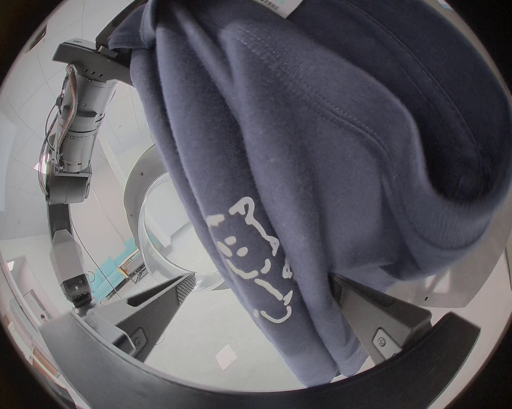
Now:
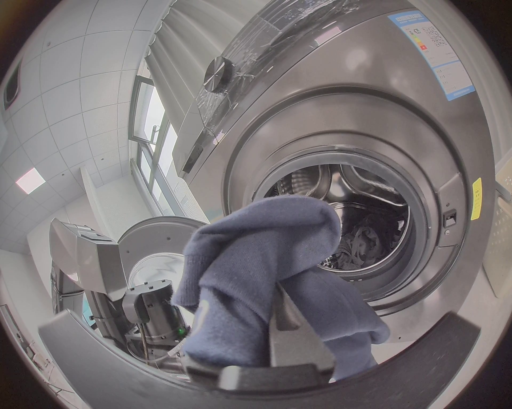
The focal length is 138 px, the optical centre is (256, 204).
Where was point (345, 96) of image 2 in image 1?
out of view
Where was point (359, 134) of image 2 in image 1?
out of view
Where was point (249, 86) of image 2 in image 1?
out of view
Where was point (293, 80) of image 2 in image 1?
out of view
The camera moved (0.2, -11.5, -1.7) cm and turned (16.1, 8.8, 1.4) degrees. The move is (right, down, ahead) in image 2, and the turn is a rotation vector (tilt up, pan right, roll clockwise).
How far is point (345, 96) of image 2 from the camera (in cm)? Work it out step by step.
In image 1: out of view, so can't triangulate
Depth ≈ 10.8 cm
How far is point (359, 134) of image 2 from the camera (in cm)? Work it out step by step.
In image 1: out of view, so can't triangulate
Depth ≈ 12.3 cm
